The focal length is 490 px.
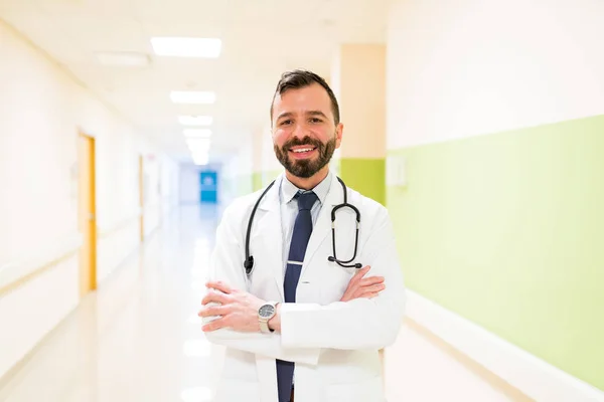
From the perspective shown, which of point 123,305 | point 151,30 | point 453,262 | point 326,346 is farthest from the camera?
point 123,305

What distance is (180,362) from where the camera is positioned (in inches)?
159

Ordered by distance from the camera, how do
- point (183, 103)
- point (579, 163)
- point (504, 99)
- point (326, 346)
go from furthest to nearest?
point (183, 103), point (504, 99), point (579, 163), point (326, 346)

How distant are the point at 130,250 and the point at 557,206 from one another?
9.58 m

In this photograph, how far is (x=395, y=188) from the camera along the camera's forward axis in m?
3.32

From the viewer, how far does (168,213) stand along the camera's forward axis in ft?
75.5

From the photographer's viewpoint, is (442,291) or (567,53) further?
(442,291)

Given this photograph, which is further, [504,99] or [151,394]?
[151,394]

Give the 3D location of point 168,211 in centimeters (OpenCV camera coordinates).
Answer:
(-639, 51, 2359)

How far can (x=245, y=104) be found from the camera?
7.65 metres

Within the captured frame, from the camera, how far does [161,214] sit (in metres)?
18.4

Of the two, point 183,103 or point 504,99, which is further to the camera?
point 183,103

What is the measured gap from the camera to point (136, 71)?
219 inches

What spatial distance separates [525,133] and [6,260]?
146 inches

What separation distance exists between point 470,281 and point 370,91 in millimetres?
2671

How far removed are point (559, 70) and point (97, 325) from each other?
4.85m

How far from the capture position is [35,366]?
396 cm

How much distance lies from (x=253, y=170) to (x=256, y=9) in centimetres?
827

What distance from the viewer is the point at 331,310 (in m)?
1.37

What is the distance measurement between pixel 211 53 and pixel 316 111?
146 inches

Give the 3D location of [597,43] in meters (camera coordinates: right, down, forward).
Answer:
(0.94, -0.50, 1.56)

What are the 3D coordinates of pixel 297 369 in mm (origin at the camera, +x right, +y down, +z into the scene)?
(-13, 477, 1394)

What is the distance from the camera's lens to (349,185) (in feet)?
14.9
